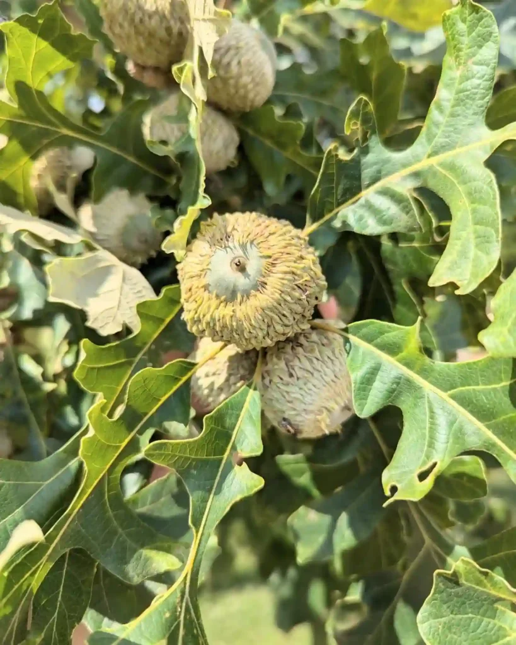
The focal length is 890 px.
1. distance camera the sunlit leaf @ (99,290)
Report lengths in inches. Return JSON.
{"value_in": 9.5}
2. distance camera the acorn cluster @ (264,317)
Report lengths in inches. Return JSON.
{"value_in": 8.5}
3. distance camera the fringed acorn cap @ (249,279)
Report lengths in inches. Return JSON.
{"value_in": 8.4}
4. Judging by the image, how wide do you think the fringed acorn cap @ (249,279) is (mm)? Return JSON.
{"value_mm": 35}
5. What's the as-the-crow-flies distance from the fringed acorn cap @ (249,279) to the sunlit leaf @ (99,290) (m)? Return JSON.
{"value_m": 0.050}
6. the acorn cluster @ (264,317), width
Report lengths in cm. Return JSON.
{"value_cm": 3.6}
